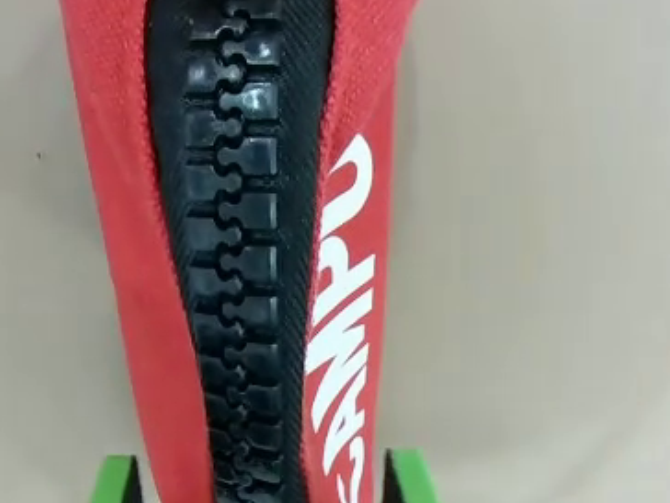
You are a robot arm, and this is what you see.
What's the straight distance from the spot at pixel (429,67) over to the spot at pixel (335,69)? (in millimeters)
99 millimeters
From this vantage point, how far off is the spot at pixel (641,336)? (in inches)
About 10.0 inches.
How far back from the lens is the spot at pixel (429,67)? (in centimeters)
That's 19.5 centimeters.
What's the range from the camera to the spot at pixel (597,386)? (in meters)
Somewhere near 0.261 meters.
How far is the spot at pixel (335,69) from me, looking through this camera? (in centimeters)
It's about 10.4 centimeters away.
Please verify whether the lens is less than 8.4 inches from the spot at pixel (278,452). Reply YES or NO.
YES
